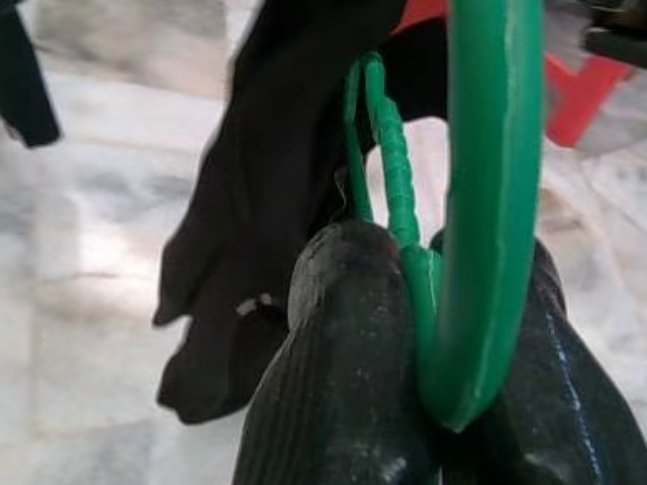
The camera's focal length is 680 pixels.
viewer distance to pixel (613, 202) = 122.7 centimeters
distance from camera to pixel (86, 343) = 87.5 centimeters
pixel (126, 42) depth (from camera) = 110.4 centimeters
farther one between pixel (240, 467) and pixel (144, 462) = pixel (144, 462)
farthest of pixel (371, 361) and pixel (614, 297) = pixel (614, 297)
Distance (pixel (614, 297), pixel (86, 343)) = 84.4 centimeters
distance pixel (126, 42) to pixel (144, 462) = 66.3 centimeters
